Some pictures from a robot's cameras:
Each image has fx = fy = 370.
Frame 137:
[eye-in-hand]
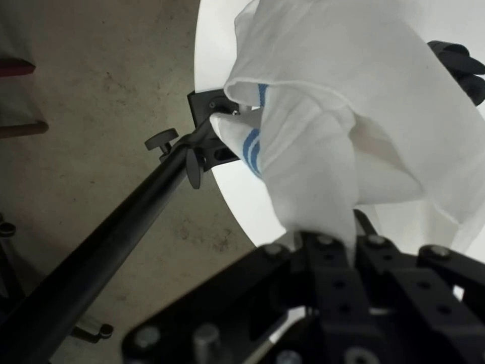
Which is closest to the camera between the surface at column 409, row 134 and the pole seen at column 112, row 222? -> Closer: the surface at column 409, row 134
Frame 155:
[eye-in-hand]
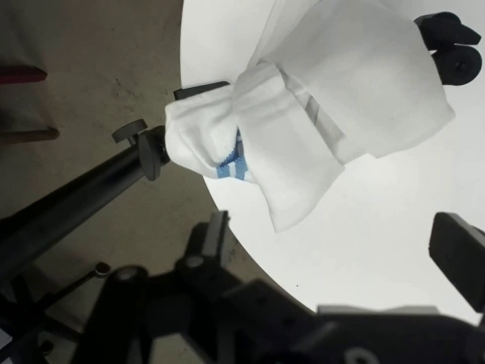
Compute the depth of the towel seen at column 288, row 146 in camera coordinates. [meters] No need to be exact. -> Estimated at 0.24 metres.
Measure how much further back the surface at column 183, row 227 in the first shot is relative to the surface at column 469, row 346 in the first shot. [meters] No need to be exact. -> The surface at column 183, row 227 in the first shot is 1.54 metres farther back.
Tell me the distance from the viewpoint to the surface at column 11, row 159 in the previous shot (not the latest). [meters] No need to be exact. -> About 1.62 metres.
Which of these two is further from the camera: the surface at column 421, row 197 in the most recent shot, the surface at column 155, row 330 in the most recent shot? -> The surface at column 421, row 197 in the most recent shot, it's more distant.
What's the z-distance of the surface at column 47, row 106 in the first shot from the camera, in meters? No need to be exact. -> Looks like 1.48 metres.
